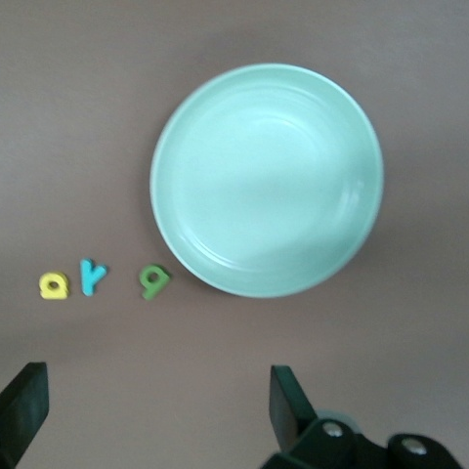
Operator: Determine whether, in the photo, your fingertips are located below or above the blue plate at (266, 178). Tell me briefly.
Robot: The fingertips appear below the blue plate at (266, 178) in the photo.
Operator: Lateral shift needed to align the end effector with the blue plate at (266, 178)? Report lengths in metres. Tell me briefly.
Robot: Close to 0.084 meters to the right.
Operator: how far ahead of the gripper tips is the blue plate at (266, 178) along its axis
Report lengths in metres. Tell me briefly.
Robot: 0.189 meters along the approach axis.
